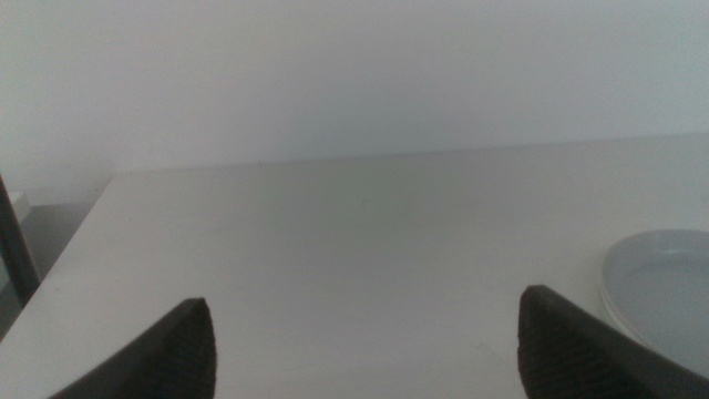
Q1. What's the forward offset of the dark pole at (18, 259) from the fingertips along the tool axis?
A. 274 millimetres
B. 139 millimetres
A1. A

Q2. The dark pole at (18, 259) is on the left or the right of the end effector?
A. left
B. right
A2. A

